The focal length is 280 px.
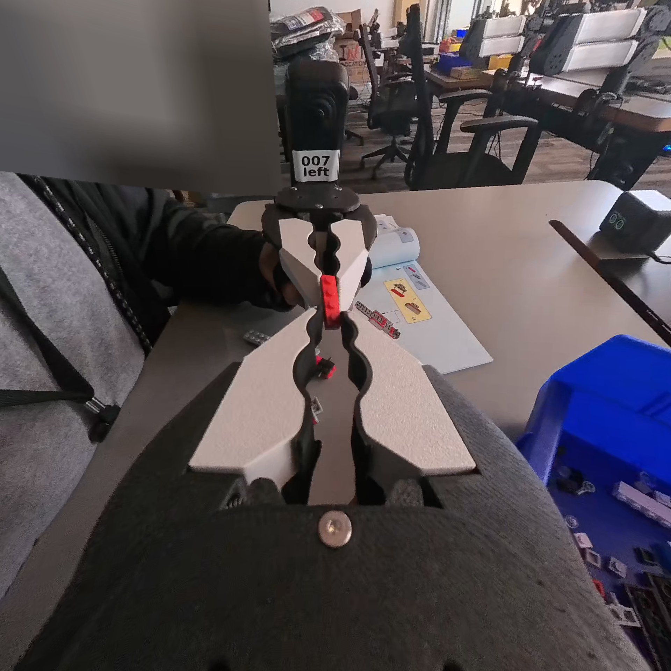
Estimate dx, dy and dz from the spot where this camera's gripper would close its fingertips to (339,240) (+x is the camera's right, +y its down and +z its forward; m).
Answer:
(0.005, -0.053, 0.048)

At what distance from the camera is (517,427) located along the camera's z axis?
251 millimetres

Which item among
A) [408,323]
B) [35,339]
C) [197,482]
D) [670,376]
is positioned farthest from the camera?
[408,323]

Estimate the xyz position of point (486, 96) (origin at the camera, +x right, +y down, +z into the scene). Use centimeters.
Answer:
(71.2, -112.8, 132.7)

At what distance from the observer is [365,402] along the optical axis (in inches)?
3.19

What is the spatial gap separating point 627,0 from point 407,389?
12.021 feet

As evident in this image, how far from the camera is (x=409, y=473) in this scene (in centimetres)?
6.5

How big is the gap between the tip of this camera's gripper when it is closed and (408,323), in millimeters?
210

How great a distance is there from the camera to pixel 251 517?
0.051 m

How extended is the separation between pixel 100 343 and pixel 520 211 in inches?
25.19

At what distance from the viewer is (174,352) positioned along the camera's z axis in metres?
0.338

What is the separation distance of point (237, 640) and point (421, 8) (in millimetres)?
6990

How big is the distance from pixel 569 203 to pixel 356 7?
250.22 inches

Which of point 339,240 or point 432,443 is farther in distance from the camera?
point 339,240

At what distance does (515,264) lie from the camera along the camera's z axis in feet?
1.329

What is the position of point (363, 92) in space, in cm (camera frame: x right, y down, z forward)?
(44.0, -384.3, 445.7)

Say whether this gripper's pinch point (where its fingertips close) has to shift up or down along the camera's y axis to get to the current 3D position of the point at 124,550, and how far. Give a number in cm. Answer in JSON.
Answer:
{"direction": "down", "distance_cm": 5.3}

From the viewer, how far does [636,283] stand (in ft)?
1.186

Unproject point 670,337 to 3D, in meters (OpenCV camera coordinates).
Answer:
(0.364, 0.002, 0.305)

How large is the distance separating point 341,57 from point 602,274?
14.978 feet

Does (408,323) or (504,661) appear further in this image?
(408,323)

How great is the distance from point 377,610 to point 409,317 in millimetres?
326

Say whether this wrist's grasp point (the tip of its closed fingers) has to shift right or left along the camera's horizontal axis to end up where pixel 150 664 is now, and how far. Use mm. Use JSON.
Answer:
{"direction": "left", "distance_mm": 23}

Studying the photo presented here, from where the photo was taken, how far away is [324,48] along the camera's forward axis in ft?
4.472

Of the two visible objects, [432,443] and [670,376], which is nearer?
[432,443]

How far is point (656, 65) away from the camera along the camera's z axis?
103.9cm

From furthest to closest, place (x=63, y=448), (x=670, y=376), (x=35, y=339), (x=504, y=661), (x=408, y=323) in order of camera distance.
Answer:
(x=408, y=323)
(x=63, y=448)
(x=35, y=339)
(x=670, y=376)
(x=504, y=661)
